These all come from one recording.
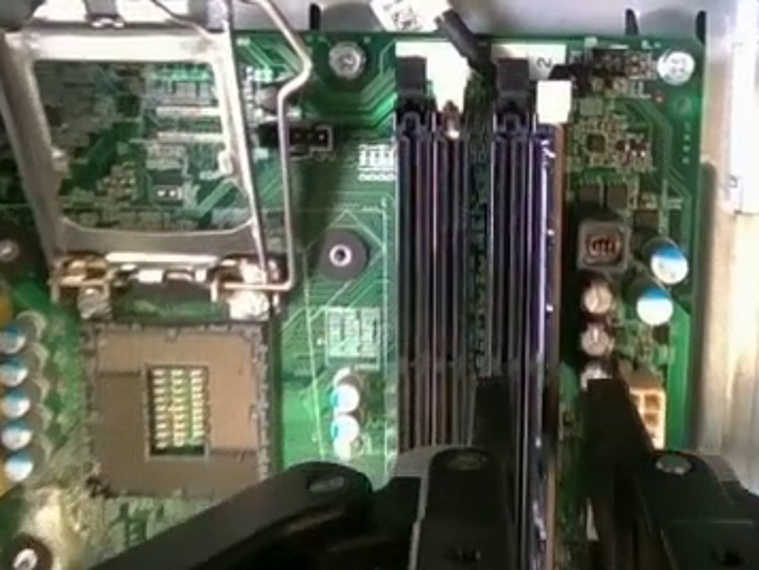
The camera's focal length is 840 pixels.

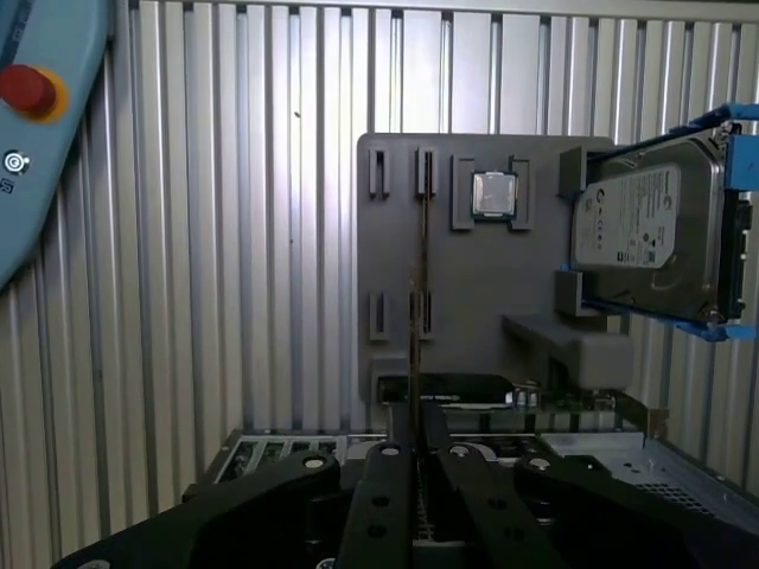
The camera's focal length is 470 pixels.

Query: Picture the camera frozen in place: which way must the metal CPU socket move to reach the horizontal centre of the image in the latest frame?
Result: left
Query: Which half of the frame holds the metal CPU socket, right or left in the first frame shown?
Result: left
